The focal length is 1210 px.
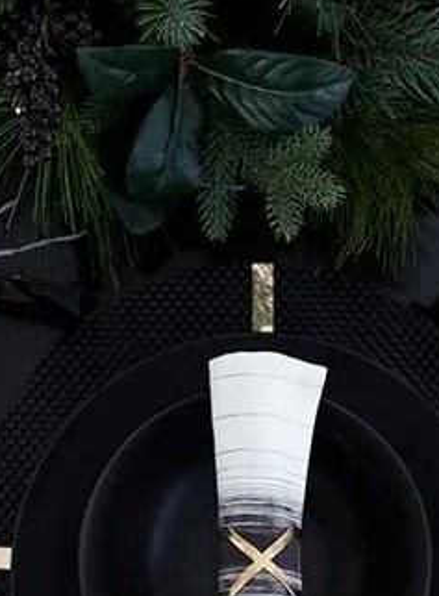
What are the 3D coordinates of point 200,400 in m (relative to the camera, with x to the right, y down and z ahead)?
(-0.01, 0.05, 0.56)

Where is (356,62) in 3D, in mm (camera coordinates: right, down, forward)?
(57, -97, 502)

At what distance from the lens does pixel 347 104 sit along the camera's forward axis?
523 mm

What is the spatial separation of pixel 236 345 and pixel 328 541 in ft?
0.34

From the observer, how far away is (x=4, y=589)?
1.90ft

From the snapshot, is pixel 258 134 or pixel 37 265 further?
pixel 37 265

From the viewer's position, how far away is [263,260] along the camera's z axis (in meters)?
0.60

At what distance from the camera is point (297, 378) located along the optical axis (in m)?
0.52

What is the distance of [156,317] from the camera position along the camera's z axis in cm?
60

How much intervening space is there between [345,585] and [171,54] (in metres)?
0.26

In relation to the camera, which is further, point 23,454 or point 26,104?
point 23,454

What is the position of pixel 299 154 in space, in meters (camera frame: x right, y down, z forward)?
(0.03, -0.06, 0.51)

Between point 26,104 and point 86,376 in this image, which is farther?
point 86,376

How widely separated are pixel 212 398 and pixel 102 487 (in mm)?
66

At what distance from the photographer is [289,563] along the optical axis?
510 mm

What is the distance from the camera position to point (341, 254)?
1.93ft

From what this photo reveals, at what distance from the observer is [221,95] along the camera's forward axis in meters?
0.48

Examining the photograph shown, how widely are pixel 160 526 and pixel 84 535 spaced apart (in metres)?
0.04

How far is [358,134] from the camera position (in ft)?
1.76

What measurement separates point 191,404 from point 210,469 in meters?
0.04

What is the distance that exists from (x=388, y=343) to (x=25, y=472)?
19 cm
